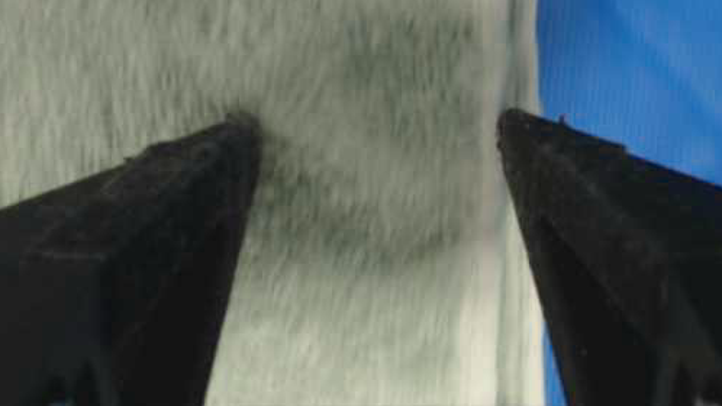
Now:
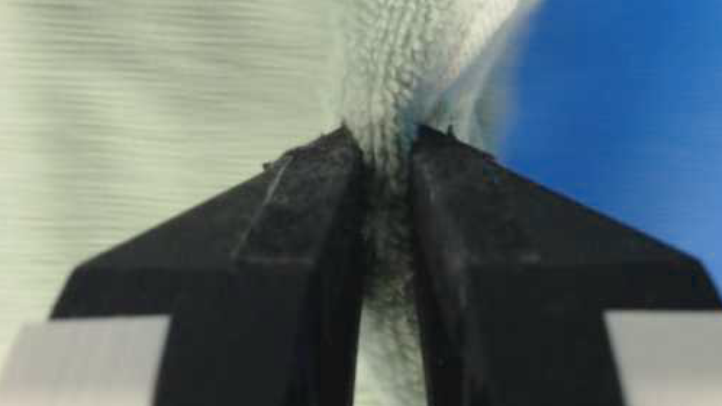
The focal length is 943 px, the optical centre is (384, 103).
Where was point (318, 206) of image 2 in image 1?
on the gripper
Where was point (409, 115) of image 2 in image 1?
moved
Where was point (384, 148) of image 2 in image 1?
moved
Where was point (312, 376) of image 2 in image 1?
on the gripper
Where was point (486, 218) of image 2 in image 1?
on the gripper
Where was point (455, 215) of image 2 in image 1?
on the gripper
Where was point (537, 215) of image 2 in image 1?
on the gripper
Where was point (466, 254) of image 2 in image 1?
on the gripper
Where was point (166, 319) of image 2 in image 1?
on the gripper
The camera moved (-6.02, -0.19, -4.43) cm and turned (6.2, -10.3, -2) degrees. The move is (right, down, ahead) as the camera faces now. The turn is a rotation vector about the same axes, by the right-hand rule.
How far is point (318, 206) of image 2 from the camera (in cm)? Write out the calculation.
In image 1: it moves with the camera, so can't triangulate
Depth ≈ 10.5 cm
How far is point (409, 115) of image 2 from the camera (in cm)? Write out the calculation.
In image 1: it moved, so can't triangulate
Depth ≈ 13.1 cm
